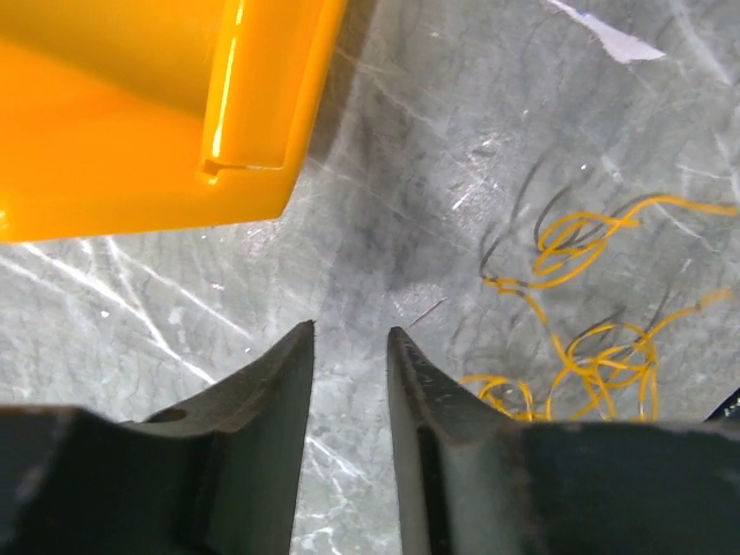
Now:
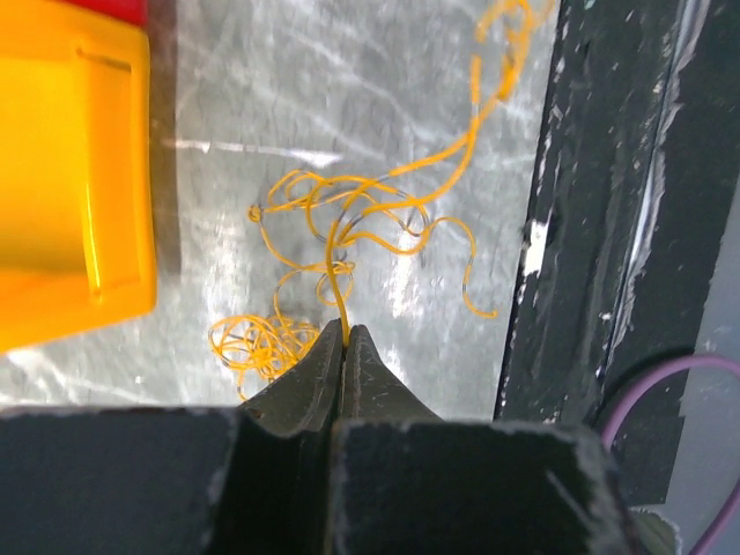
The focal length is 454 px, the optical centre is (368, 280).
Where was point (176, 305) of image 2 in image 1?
[301, 204]
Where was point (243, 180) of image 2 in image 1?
[483, 43]
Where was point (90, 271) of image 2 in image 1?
[210, 123]
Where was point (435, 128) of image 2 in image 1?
out of view
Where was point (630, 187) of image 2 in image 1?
out of view
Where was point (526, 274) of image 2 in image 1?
out of view
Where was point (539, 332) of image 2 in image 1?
out of view
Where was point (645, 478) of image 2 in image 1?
out of view
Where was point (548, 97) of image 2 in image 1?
out of view
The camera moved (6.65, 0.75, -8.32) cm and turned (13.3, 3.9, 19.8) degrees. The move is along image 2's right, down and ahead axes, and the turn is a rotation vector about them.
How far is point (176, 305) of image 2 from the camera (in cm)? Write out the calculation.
Same point in image 1: (301, 204)
Lens distortion: small
Without the rotation = (301, 204) rotated by (-13.3, -3.9, -19.8) degrees = (266, 341)
Shift in x = 266 − 176 = 90 px
Pixels from centre = 266 − 368 = -102 px
Depth = (focal length × move right − pixels from centre × move ahead) / shift = (454 × 6.65 − (-102) × (-8.32)) / 90 = (3019.1 − 848.64) / 90 = 2170.46 / 90 = 24.1 cm
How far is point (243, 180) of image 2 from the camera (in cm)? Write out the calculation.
Same point in image 1: (483, 43)
Lens distortion: small
Without the rotation = (483, 43) rotated by (-13.3, -3.9, -19.8) degrees = (381, 148)
Shift in x = 381 − 243 = 138 px
Pixels from centre = 381 − 368 = 13 px
Depth = (focal length × move right − pixels from centre × move ahead) / shift = (454 × 6.65 − 13 × (-8.32)) / 138 = (3019.1 − (-108.16)) / 138 = 3127.26 / 138 = 22.7 cm
